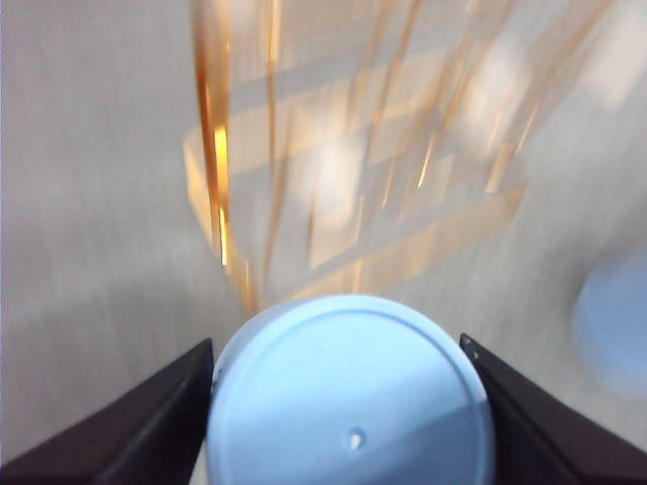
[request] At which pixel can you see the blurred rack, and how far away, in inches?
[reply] (x=354, y=182), 13.4 in
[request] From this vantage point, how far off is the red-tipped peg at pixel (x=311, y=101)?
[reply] I don't see any red-tipped peg in this image.
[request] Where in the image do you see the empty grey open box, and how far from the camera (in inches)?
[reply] I don't see any empty grey open box in this image.
